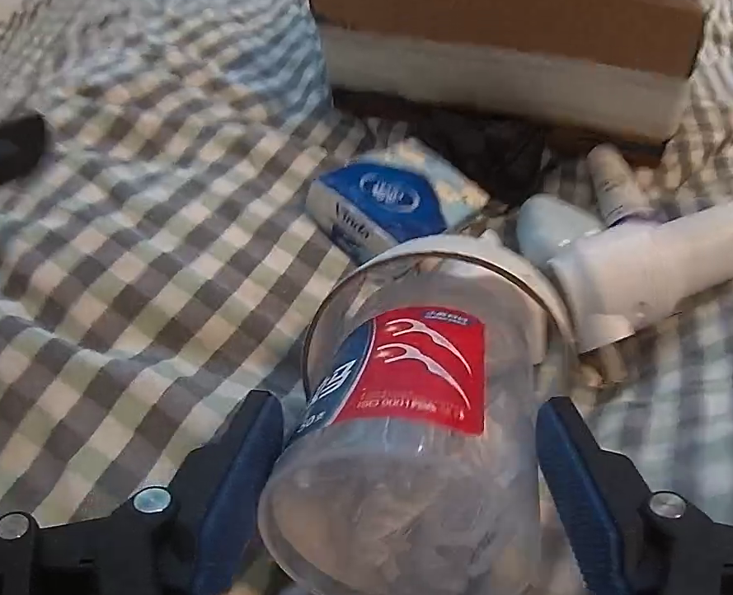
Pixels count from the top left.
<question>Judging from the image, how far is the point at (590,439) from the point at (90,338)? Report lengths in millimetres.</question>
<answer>148 millimetres</answer>
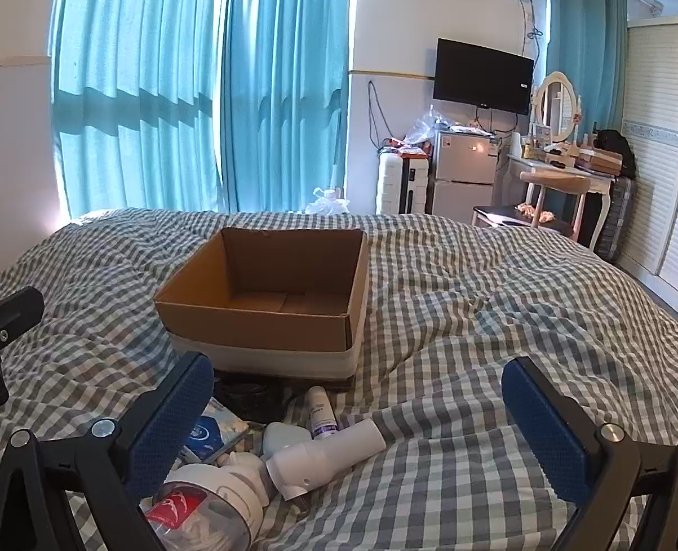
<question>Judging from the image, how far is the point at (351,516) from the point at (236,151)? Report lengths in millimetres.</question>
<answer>2548 millimetres</answer>
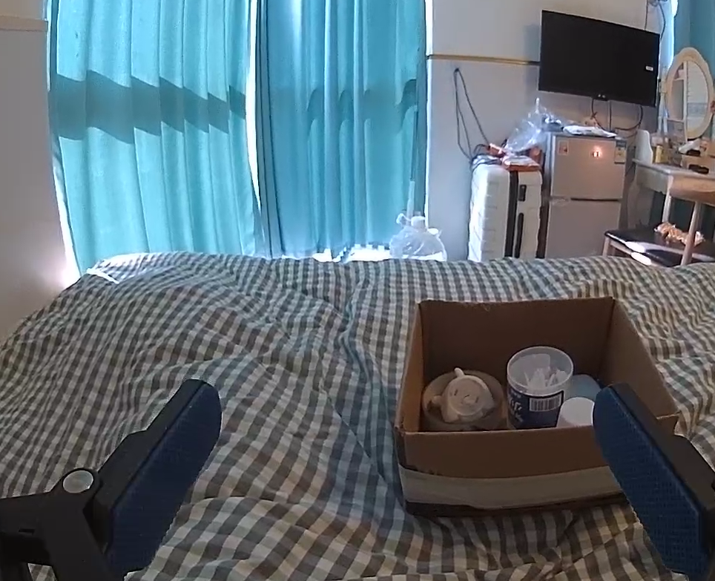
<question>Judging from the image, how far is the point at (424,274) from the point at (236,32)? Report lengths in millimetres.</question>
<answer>1827 millimetres</answer>
